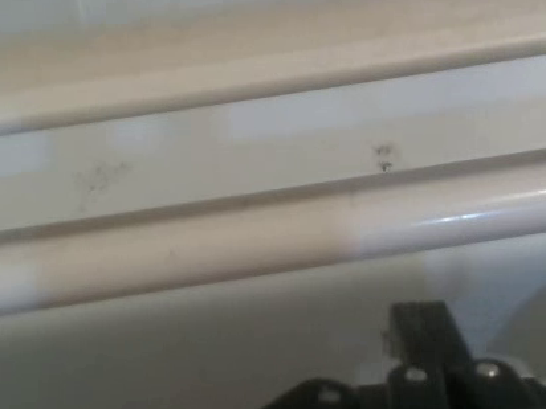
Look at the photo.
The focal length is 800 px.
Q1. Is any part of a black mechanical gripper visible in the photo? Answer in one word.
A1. Yes

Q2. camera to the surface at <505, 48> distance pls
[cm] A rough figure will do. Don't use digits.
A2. seventeen centimetres

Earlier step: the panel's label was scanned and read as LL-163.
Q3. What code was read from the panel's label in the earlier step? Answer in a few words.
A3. LL-163

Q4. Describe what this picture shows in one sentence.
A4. A black gripper pokes in at the bottom right in front of a pale, glossy surface with rounded ridges running across it at a slant and a few dark smudges.

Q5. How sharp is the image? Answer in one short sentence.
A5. The image is somewhat soft and blurry.

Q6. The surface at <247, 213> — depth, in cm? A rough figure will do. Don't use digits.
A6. nineteen centimetres

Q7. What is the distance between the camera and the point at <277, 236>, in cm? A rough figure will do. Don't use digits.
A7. nineteen centimetres

